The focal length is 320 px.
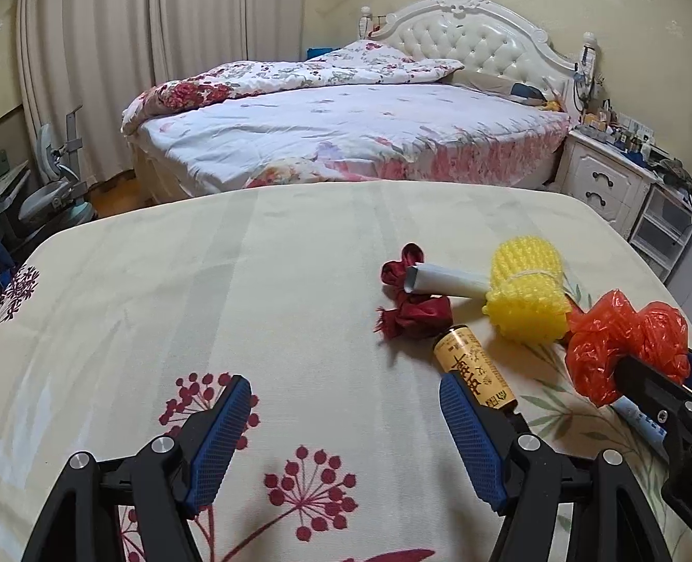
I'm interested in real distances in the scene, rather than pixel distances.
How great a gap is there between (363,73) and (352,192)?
1.232m

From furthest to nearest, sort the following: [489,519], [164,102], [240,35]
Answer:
[240,35], [164,102], [489,519]

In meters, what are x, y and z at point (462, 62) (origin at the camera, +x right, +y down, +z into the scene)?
(0.799, -1.527, 1.717)

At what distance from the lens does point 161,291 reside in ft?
0.695

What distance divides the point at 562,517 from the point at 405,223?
251 mm

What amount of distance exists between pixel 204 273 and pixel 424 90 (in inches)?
50.92

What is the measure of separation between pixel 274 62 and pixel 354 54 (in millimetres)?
636

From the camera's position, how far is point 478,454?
2.93 inches

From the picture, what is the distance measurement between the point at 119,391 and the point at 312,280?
150mm

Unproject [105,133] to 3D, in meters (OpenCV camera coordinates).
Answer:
(-1.824, -1.164, 1.719)

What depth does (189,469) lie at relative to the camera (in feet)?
0.204

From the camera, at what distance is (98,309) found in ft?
0.646

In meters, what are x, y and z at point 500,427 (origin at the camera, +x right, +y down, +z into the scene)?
(0.045, 0.042, 0.077)

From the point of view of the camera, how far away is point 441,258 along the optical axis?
0.241 m

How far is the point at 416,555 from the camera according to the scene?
3.68 inches

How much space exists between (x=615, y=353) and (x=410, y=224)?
0.200 meters

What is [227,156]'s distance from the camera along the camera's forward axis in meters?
0.497

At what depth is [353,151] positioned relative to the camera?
46.3 cm

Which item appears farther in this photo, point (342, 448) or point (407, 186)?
point (407, 186)

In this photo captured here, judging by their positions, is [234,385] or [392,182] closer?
[234,385]

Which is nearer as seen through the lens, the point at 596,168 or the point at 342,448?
the point at 342,448

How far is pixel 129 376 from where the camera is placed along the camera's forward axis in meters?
0.156

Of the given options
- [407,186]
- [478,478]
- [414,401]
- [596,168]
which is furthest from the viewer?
[596,168]
